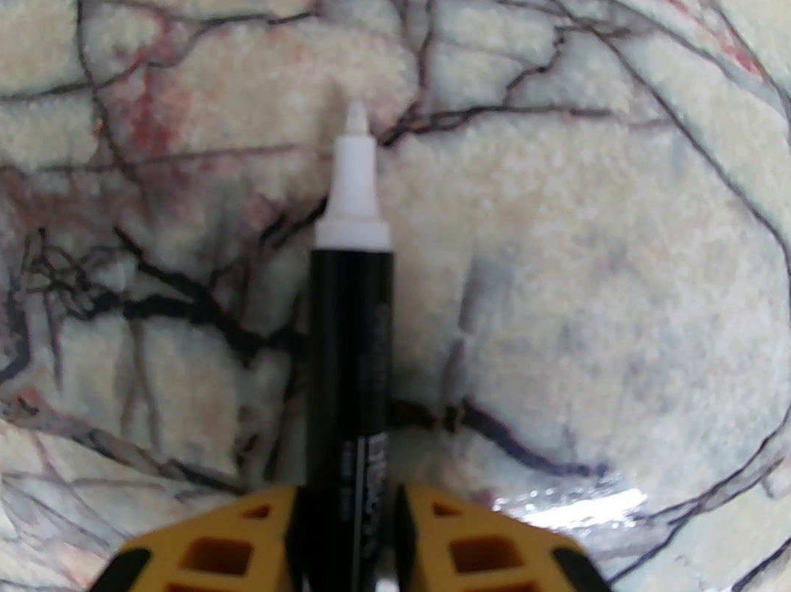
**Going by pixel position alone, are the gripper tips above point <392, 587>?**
yes

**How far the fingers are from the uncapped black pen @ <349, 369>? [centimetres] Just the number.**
3.1

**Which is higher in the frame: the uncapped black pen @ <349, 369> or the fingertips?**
the uncapped black pen @ <349, 369>

